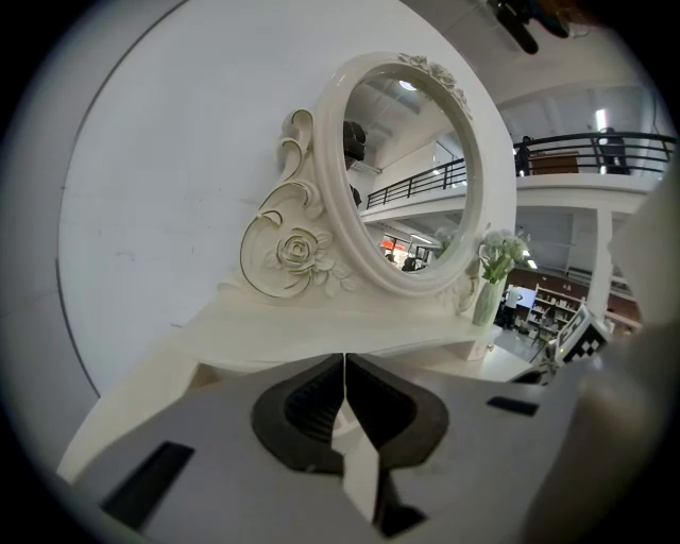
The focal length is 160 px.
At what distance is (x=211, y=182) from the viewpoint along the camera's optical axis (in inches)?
8.39

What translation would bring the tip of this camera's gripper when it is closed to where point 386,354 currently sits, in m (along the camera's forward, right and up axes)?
(0.081, 0.050, -0.053)

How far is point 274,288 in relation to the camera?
23.8cm

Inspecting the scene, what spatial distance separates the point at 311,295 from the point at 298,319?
4.8 centimetres

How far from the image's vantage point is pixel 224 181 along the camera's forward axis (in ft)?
0.726

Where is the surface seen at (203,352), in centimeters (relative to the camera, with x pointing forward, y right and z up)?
(10.8, -12.3, -7.1)

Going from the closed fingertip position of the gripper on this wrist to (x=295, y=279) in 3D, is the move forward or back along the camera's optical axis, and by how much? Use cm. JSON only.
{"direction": "forward", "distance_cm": 13.6}

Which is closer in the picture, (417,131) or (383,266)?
(383,266)

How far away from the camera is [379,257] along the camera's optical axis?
0.281 m

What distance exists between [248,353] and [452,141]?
5828mm

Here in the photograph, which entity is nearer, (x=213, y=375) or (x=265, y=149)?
(x=213, y=375)

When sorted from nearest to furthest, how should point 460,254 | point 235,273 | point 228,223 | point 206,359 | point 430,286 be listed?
point 206,359 < point 235,273 < point 228,223 < point 430,286 < point 460,254

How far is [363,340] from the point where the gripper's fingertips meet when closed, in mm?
109

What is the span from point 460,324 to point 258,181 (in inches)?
22.66

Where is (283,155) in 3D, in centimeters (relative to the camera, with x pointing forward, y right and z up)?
(21.4, -9.3, 18.8)

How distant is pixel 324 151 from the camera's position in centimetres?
21.0

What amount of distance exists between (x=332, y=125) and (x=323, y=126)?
14 mm

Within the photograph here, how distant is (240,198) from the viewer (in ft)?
0.783

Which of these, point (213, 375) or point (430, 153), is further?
point (430, 153)

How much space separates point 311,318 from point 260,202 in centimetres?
22.0

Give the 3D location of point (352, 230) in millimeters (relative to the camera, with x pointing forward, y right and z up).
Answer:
(252, 17, 69)

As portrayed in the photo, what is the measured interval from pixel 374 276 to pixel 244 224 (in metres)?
0.251

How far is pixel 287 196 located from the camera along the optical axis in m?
0.220

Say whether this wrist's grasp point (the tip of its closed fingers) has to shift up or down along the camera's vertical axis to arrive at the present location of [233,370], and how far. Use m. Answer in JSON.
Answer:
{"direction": "down", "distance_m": 0.033}

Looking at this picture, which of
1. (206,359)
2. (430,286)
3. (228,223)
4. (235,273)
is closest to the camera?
(206,359)

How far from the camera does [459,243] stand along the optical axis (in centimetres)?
39.6

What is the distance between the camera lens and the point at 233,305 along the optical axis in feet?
0.705
